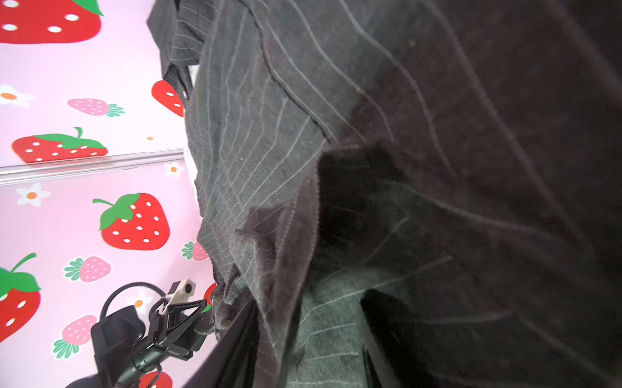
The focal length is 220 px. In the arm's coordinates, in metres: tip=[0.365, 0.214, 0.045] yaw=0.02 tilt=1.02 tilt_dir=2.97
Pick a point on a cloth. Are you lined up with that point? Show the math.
Cloth: pixel (405, 138)
Spot straight below the gripper: (337, 295)
Gap right in the picture ≈ 0.030 m
Gap up in the picture ≈ 0.071 m
Picture right, in the arm's axes = (cos(yaw), sin(yaw)) = (cos(0.02), sin(0.02)) = (1.000, 0.020)
Picture up, in the arm's axes = (-sin(yaw), cos(yaw)) = (-0.020, 1.000)
Move = gap right × picture right + gap up × picture up = 0.030 × (1.000, 0.020) + 0.071 × (-0.020, 1.000) = (0.029, 0.072) m
Goal = tip + move = (0.365, 0.214) + (0.029, 0.072) = (0.394, 0.286) m
Length of the move = √(0.029² + 0.072²) = 0.078 m
Lined up (within 0.02 m)? 0.078 ≥ 0.02, so no
